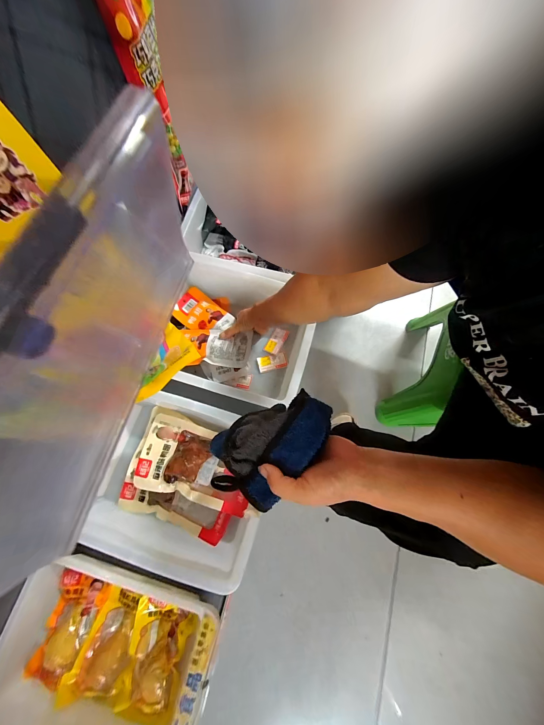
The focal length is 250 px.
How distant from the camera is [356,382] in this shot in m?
0.764

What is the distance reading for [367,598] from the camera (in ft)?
1.920

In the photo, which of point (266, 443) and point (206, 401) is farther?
point (206, 401)

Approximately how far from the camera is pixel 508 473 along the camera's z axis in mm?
238

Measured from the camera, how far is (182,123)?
0.310m

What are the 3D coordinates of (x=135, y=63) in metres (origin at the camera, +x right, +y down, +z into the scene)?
(-0.129, -0.283, 0.240)

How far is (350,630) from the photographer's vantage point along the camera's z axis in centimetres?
56.8

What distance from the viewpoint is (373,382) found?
76.0 cm

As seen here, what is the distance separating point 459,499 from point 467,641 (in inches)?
25.16

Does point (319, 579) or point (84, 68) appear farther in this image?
point (319, 579)

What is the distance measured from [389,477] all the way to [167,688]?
1.921 feet

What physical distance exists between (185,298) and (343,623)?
0.841 m

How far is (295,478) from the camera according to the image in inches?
9.61

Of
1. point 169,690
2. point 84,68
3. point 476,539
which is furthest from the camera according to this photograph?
point 169,690

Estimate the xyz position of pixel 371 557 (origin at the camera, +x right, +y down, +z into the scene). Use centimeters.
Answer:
(24.8, 48.4, 63.0)

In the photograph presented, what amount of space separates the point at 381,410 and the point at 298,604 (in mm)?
502

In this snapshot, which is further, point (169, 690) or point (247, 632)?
point (247, 632)

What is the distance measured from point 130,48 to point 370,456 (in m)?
0.439

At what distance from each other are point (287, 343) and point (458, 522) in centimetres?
46.8

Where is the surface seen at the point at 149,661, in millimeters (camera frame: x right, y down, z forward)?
(-212, 517, 438)

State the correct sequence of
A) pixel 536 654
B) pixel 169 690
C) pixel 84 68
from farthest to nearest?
pixel 536 654 > pixel 169 690 > pixel 84 68

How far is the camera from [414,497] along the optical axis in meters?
0.229

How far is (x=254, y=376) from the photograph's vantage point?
0.611 metres
